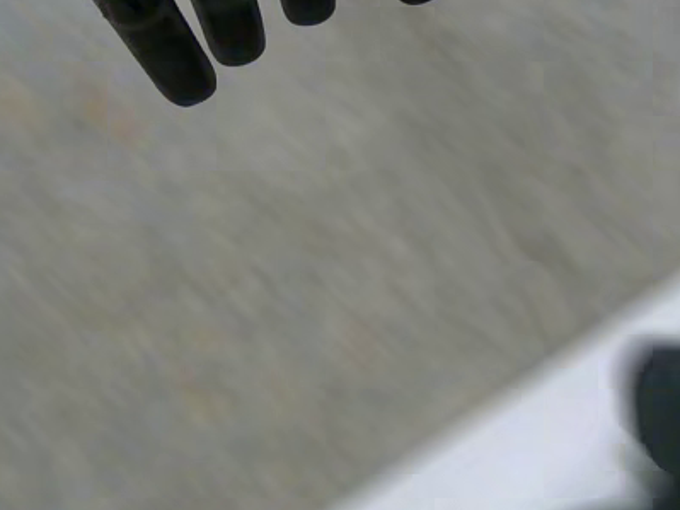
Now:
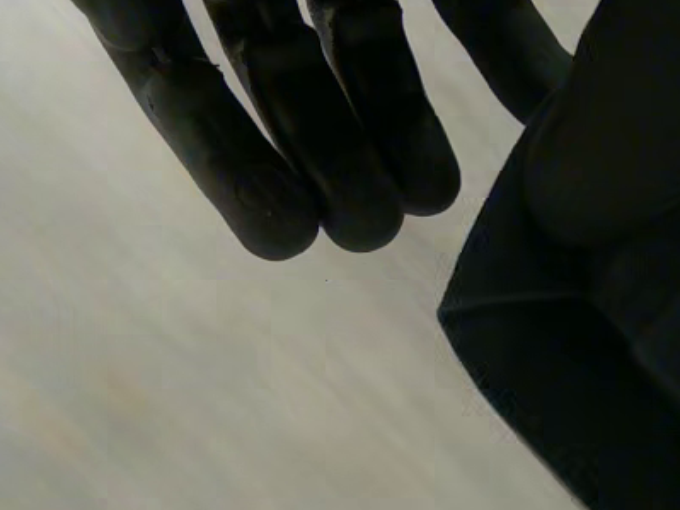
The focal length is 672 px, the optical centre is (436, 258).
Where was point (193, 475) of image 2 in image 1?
[148, 185]
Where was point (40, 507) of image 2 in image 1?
out of view
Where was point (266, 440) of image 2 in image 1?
[224, 169]
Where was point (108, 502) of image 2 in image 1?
[60, 191]
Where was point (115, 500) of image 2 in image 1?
[67, 191]
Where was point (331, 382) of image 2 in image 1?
[297, 129]
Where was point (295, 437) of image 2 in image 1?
[253, 173]
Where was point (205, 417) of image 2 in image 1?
[167, 132]
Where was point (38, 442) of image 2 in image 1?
out of view
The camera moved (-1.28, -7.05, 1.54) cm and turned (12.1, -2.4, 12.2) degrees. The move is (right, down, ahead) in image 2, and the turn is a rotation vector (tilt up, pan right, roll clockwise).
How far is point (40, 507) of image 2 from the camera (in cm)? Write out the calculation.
Same point in image 1: out of view, so can't triangulate
Depth: about 51.6 cm
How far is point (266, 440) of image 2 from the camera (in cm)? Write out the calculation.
Same point in image 1: (224, 169)
Lens distortion: small
Corrected for the turn = (224, 169) rotated by (-12.1, 2.4, -12.2) degrees = (255, 354)
Disparity in y = 354 - 440 = -86 px
Pixels from centre = 354 - 258 = 96 px
Depth = (focal length * move down - pixels from centre * move ahead) / disparity = (672 * (-7.05) - 96 * 1.54) / (-86) = (-4737.6 - 147.84) / (-86) = -4885.44 / (-86) = 56.8 cm
